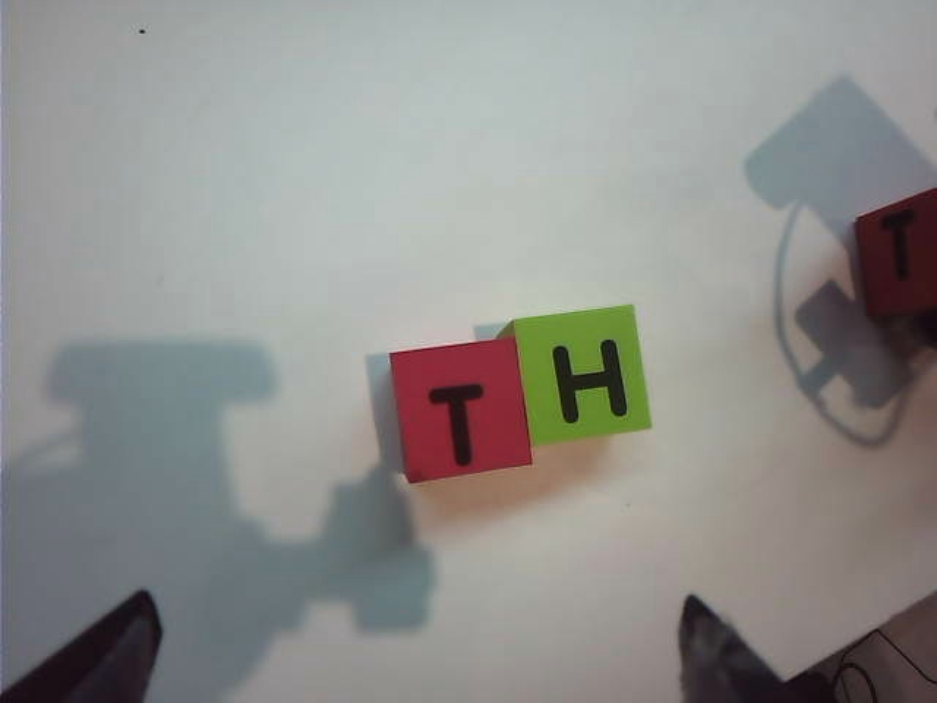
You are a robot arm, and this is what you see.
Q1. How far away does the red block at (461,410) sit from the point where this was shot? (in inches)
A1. Seen from the camera, the red block at (461,410) lies at a depth of 10.0 inches.

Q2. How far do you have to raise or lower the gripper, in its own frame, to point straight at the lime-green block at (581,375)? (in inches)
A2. In the gripper's own frame, the vertical correction needed to align with the lime-green block at (581,375) is 2.2 inches down.

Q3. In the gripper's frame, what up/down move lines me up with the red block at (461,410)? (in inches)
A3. The up/down offset of the red block at (461,410) from the tool axis, in the tool frame, is 2.5 inches down.

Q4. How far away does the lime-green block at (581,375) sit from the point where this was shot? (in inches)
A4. Seen from the camera, the lime-green block at (581,375) lies at a depth of 10.4 inches.

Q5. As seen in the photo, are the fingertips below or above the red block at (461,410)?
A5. The fingertips appear below the red block at (461,410) in the photo.

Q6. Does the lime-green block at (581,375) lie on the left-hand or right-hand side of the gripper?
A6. With respect to the fingers, the lime-green block at (581,375) is located on the right.

